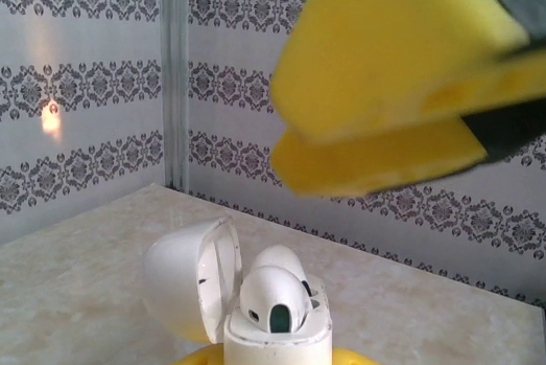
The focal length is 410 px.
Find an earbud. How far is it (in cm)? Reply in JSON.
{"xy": [274, 295], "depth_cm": 7.1}
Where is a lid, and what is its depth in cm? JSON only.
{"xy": [192, 268], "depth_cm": 6.9}
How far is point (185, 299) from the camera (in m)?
0.068
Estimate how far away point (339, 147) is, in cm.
11.6
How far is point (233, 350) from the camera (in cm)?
6.9
